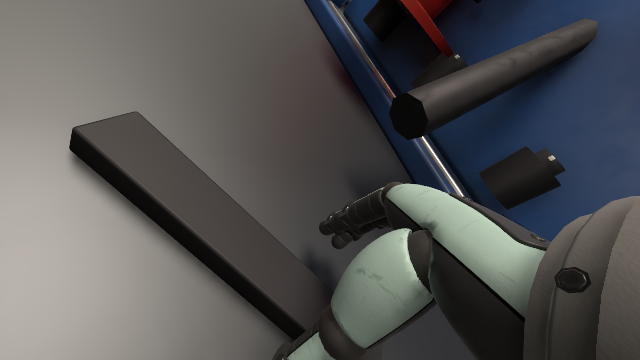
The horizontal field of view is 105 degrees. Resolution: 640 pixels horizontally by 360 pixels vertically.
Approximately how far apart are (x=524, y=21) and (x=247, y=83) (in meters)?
0.494

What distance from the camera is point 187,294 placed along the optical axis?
0.127 meters

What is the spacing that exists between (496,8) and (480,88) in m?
0.341

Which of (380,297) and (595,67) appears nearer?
(380,297)

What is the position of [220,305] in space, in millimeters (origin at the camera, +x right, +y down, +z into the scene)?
(-54, 68, 135)

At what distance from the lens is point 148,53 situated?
20.4 centimetres

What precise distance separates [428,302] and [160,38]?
283 mm

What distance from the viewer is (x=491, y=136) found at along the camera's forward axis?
0.451 metres

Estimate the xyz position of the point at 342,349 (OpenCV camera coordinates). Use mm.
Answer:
(7, 54, 79)

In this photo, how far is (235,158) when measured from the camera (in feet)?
0.666

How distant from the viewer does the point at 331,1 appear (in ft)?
2.326

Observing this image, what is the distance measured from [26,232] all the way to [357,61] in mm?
604

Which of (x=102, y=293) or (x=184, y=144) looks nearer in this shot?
(x=102, y=293)

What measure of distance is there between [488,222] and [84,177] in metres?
0.175

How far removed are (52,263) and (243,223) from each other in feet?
0.265

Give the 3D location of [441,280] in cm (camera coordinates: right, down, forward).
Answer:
(3.0, 2.5, 6.2)

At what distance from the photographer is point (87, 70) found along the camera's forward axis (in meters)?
0.160

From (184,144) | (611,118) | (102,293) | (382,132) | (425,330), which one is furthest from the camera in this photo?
(382,132)

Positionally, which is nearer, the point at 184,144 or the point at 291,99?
the point at 184,144

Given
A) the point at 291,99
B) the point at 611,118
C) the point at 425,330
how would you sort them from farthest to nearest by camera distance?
the point at 611,118 > the point at 291,99 > the point at 425,330

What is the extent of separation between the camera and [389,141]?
0.509m

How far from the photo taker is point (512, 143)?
0.429m

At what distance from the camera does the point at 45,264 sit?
10.1 centimetres
